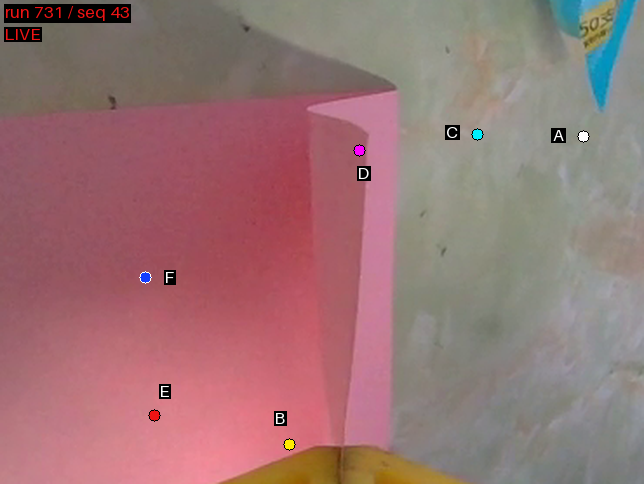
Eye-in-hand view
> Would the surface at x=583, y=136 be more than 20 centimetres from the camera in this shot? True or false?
true
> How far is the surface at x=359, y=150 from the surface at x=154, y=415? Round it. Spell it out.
seven centimetres
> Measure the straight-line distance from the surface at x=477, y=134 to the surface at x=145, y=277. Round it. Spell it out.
eleven centimetres
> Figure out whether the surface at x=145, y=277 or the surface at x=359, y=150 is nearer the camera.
the surface at x=145, y=277
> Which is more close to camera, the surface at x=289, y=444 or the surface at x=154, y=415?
the surface at x=154, y=415
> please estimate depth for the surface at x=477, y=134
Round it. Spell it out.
nineteen centimetres
